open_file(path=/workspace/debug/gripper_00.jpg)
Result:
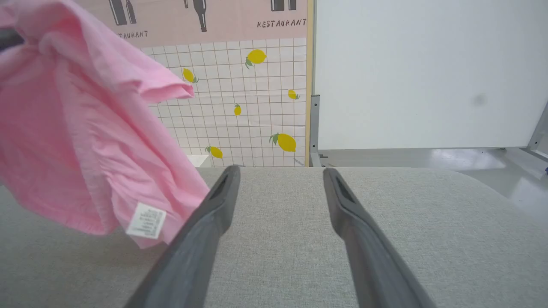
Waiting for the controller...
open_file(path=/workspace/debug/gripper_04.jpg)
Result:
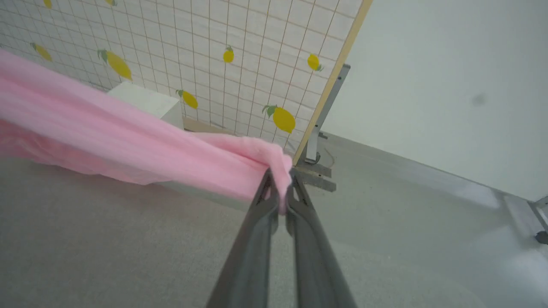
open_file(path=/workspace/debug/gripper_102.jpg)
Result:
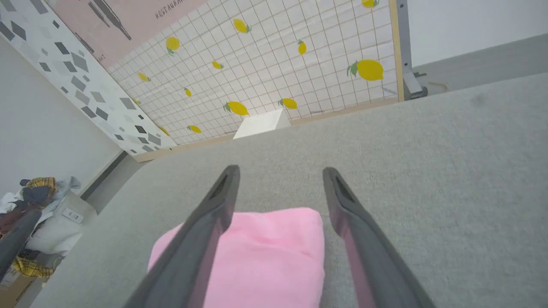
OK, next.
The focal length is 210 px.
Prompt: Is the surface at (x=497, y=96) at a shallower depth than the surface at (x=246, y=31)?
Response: Yep.

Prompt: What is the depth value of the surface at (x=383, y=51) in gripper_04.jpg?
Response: About 64.8 cm from the camera.

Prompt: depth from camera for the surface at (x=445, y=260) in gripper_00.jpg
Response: Roughly 22.9 cm from the viewpoint.

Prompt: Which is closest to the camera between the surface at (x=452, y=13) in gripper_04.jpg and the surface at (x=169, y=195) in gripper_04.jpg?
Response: The surface at (x=169, y=195) in gripper_04.jpg is in front.

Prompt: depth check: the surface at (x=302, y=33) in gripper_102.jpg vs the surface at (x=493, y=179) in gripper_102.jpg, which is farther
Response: That would be the surface at (x=302, y=33) in gripper_102.jpg.

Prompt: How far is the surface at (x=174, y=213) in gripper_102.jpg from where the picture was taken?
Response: About 35.2 cm.

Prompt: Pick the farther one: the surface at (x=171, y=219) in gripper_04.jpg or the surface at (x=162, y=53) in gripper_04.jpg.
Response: My answer is the surface at (x=162, y=53) in gripper_04.jpg.

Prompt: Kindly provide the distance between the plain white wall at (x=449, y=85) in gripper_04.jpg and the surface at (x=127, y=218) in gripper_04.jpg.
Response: Around 90.7 cm, point to point.

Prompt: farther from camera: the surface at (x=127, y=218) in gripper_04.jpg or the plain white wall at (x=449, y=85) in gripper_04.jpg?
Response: It would be the plain white wall at (x=449, y=85) in gripper_04.jpg.

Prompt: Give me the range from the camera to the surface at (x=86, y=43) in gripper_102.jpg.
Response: Estimated at 94.8 cm.

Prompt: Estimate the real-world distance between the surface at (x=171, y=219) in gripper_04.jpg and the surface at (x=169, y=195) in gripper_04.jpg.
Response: Approximately 4.1 cm.

